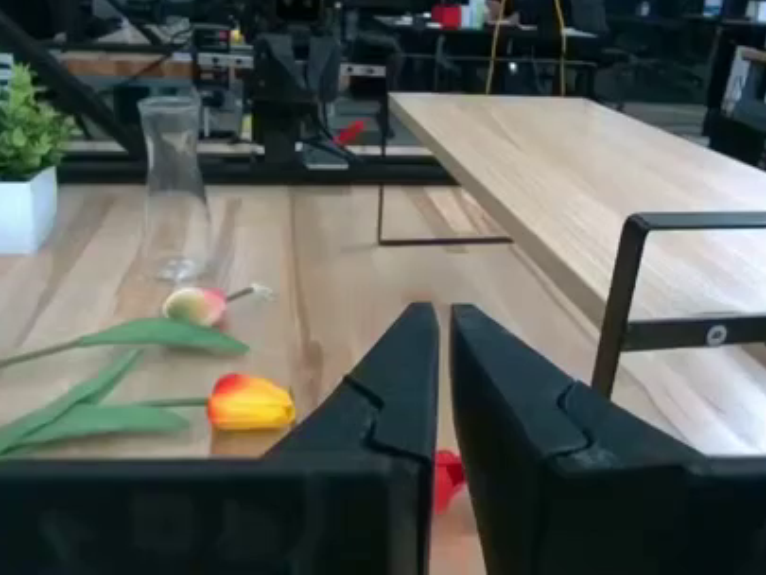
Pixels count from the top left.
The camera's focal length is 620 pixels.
Operator: Relative to the gripper's current aim, how far over and up or down is the long leaf at pixel column 95, row 386 (mm)?
Robot: Roughly 193 millimetres to the left and 162 millimetres down.
Operator: To get my fingers lined up with the green leaf at pixel column 156, row 330, which way and how far do I move sideways (mm)?
Robot: Roughly 171 millimetres to the left.
Operator: tcp to the long leaf at pixel column 95, row 386 along the approach axis, how far
(in mm)
Robot: Roughly 215 millimetres ahead of the tips.
Operator: Horizontal alignment with the vase at pixel column 176, row 241 requires moving which way, left or right?
Robot: That's left.
Operator: Say the depth of the vase at pixel column 176, row 241. (in mm)
Robot: Close to 514 millimetres.
Operator: Along the line the hand is pointing, how far ahead of the fingertips does the green leaf at pixel column 156, row 330 lie (mm)?
Robot: 261 millimetres ahead.
